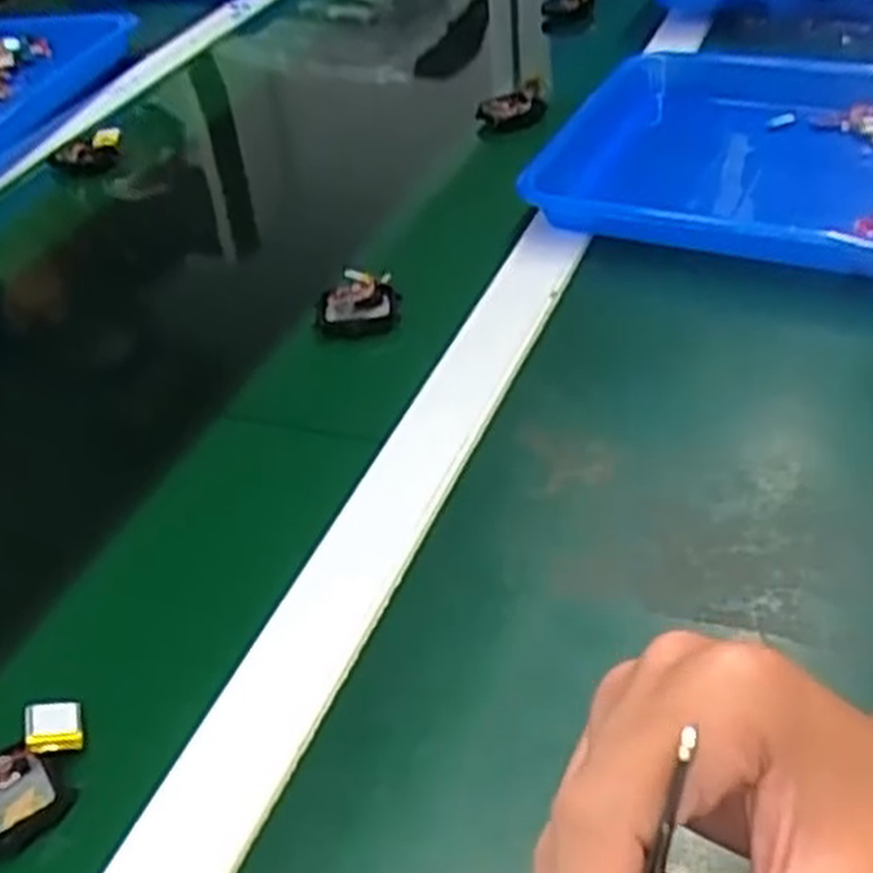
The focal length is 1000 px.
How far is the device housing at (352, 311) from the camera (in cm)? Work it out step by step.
Edge pixels: (317, 307), (399, 307)
Actual size: about 4.5 cm
Size in the image = 399 - 317 = 82 px
Depth = focal length * actual size / size in the image = 1000 * 4.5 / 82 = 54.9 cm
